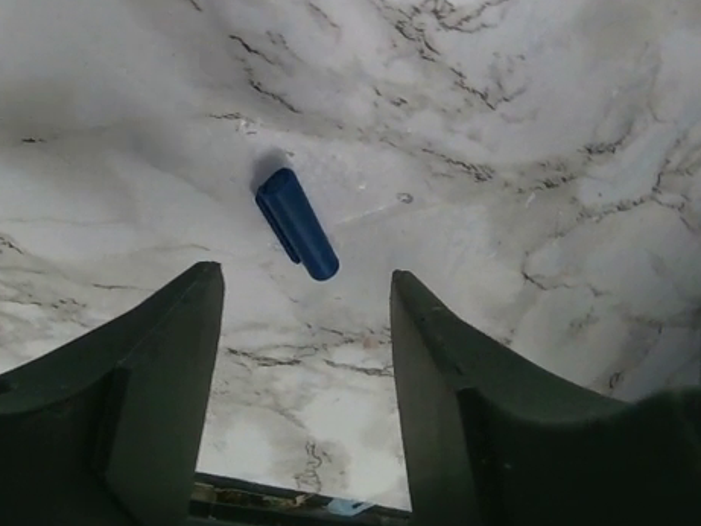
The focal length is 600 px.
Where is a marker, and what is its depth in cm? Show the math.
Pixel: (282, 201)
Edges: (279, 237), (317, 217)
Size in pixels = sqrt((317 - 279)^2 + (237 - 217)^2) = 43 px
True size: about 1.3 cm
Distance from the camera = focal length * true size / size in pixels = 600 * 1.3 / 43 = 18.1 cm
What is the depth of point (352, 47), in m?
0.17
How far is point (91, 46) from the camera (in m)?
0.15
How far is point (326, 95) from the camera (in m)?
0.17
